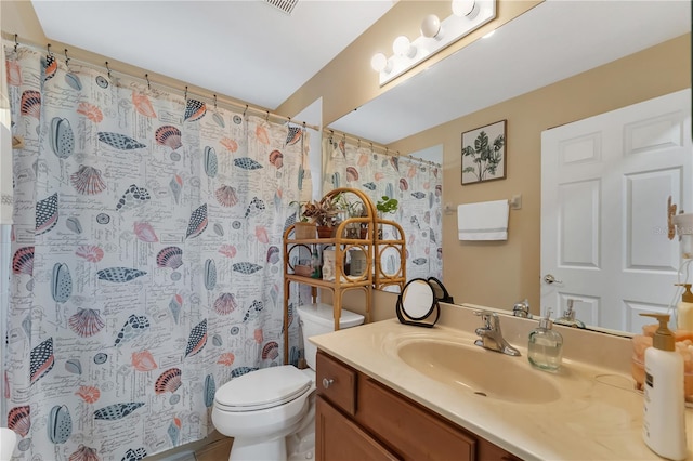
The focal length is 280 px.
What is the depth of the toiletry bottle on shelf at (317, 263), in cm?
168.0
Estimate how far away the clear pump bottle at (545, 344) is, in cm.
78.9
